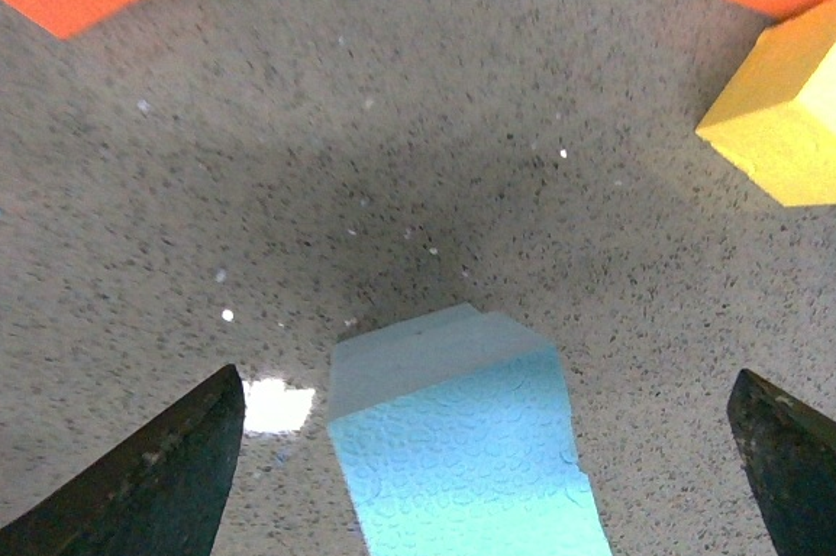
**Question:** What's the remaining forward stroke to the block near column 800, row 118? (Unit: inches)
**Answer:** 5.0 inches along the approach axis.

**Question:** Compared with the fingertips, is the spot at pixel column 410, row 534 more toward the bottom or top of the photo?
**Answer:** The spot at pixel column 410, row 534 is closer to the bottom edge than the fingertips.

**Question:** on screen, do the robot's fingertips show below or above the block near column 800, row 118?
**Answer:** In the shot, the robot's fingertips are below the block near column 800, row 118.

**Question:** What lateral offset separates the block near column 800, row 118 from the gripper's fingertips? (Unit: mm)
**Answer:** Roughly 123 millimetres to the right for the block near column 800, row 118.

